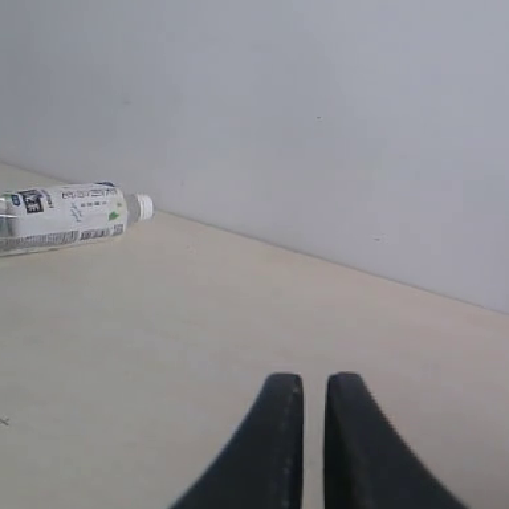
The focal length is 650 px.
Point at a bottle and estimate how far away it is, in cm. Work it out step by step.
Position in the image: (40, 219)
Opposite edges: (37, 188), (46, 250)
Size in pixels = sqrt((46 - 37)^2 + (250 - 188)^2) = 63 px
Physical size ≈ 6.3 cm
Depth = focal length * physical size / size in pixels = 650 * 6.3 / 63 = 65.0 cm
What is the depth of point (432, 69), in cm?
62.8
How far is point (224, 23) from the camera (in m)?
0.669
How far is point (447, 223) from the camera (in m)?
0.692
